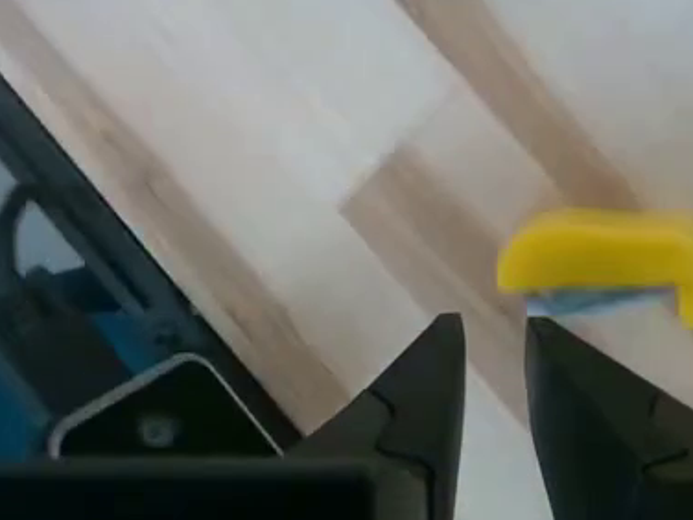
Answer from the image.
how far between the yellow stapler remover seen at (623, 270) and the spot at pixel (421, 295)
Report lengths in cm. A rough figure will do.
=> around 5 centimeters
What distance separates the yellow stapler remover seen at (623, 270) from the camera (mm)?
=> around 111 millimeters
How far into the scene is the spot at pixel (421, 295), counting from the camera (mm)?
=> around 143 millimeters
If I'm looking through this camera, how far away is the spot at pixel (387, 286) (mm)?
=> around 146 millimeters
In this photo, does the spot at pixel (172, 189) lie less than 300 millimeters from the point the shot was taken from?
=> yes
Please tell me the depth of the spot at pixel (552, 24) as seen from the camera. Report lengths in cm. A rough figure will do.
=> around 11 centimeters
